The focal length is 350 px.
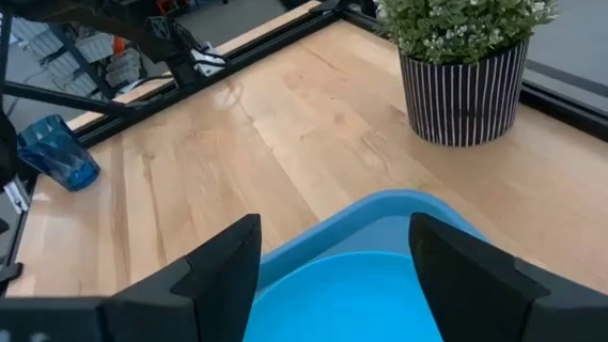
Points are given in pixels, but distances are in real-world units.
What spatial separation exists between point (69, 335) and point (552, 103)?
18.70 inches

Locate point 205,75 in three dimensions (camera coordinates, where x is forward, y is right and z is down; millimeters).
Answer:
(702, -202, -197)

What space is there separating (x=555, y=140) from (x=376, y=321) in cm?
27.3

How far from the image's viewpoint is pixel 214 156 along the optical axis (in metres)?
0.54

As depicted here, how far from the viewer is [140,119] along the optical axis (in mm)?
687

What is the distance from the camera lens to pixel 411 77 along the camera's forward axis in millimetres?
374

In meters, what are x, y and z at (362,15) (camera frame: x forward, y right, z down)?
(0.685, 0.118, -0.312)

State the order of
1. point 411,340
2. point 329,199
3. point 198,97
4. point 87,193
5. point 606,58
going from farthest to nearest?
point 606,58 > point 198,97 > point 87,193 > point 329,199 > point 411,340

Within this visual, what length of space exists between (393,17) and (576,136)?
231 millimetres

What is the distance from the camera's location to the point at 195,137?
58.9 cm

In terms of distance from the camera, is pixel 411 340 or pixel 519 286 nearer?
pixel 519 286

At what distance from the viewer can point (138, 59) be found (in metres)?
2.74

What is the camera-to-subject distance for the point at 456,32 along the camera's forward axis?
0.30 m

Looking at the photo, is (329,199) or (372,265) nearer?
(372,265)

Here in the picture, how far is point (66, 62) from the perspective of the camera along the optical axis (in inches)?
86.63

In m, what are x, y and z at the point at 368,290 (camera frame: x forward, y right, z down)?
(0.303, 0.056, 0.104)

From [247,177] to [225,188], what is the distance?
3.3 cm

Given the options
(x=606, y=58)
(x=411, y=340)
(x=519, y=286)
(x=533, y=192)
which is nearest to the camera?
(x=519, y=286)

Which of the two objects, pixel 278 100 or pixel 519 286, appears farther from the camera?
pixel 278 100

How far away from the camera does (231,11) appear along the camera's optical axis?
3.42 metres

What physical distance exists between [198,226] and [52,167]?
0.975 feet

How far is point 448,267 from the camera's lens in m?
0.08

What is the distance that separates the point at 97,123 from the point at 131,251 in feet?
1.24
